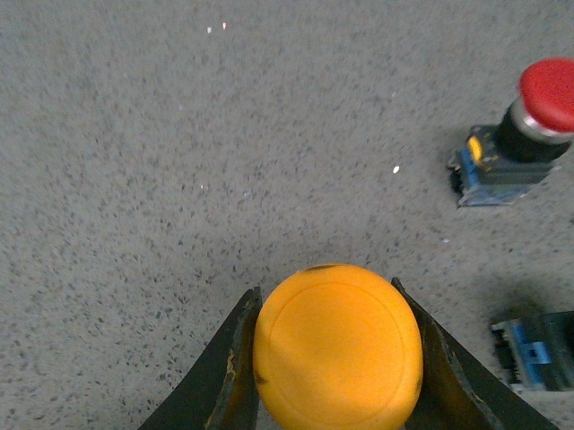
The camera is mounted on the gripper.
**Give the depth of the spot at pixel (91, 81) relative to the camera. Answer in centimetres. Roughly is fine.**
24cm

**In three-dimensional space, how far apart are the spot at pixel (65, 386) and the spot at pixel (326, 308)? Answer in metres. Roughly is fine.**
0.14m

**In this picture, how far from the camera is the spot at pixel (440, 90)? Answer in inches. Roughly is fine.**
10in

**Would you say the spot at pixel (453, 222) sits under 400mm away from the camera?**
yep

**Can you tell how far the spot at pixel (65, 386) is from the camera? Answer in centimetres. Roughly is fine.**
16cm

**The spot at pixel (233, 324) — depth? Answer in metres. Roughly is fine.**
0.08m

